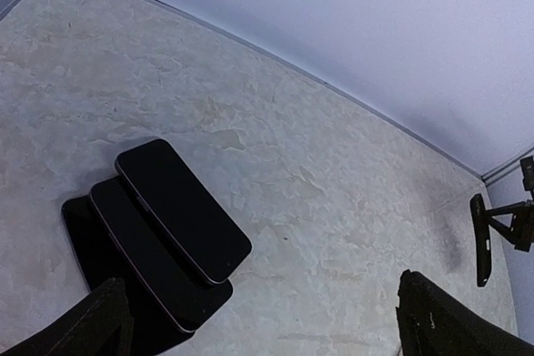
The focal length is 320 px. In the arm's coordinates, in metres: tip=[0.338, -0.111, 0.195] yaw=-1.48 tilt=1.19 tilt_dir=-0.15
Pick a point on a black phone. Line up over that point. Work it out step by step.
Black phone: pixel (190, 303)
Going straight down, the gripper lands at: (149, 324)
Gap right in the picture ~ 0.032 m
Gap up in the picture ~ 0.022 m
Picture right, in the arm's axes = (cos(yaw), sin(yaw)) = (cos(-1.48), sin(-1.48)) = (0.091, -0.996)
Picture up, in the arm's axes = (-sin(yaw), cos(yaw)) = (0.996, 0.091)
Move = gap right * picture right + gap up * picture up = 0.032 * (0.091, -0.996) + 0.022 * (0.996, 0.091) = (0.025, -0.030) m
Target = tip + move = (0.338, -0.111) + (0.025, -0.030) = (0.363, -0.141) m
Length of the move = sqrt(0.025**2 + (-0.030)**2) = 0.039 m
Lined up before moving (within 0.02 m)? 0.039 >= 0.02, so no
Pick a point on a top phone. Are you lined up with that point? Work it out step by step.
Top phone: pixel (188, 215)
Going straight down, the gripper lands at: (149, 324)
Gap right in the picture ~ 0.023 m
Gap up in the picture ~ 0.102 m
Picture right, in the arm's axes = (cos(yaw), sin(yaw)) = (cos(-1.48), sin(-1.48)) = (0.091, -0.996)
Picture up, in the arm's axes = (-sin(yaw), cos(yaw)) = (0.996, 0.091)
Move = gap right * picture right + gap up * picture up = 0.023 * (0.091, -0.996) + 0.102 * (0.996, 0.091) = (0.104, -0.014) m
Target = tip + move = (0.338, -0.111) + (0.104, -0.014) = (0.442, -0.125) m
Length of the move = sqrt(0.104**2 + (-0.014)**2) = 0.105 m
Lined up (within 0.02 m)? 0.105 >= 0.02, so no
